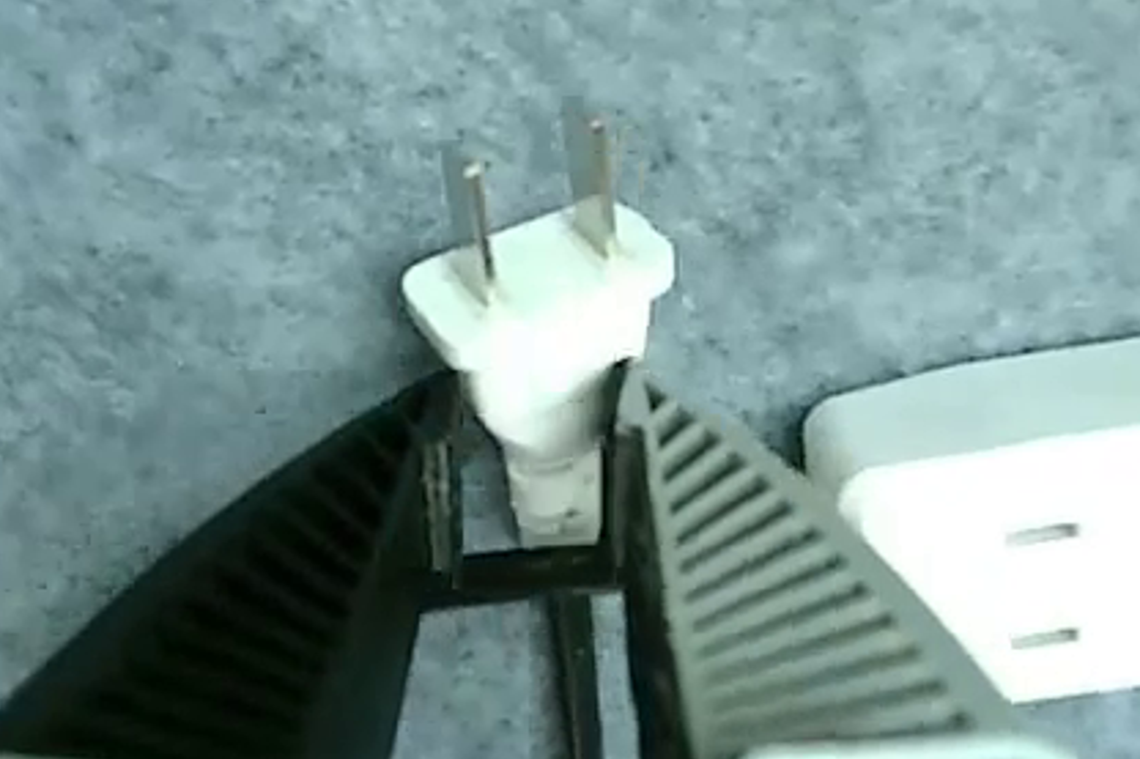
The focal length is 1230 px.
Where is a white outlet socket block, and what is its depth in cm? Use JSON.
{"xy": [1105, 508], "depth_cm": 12.0}
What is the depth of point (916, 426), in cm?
12.3
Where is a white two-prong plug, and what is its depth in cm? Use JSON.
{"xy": [535, 305], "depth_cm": 11.7}
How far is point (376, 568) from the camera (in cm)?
10.1
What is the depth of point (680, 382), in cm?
13.1
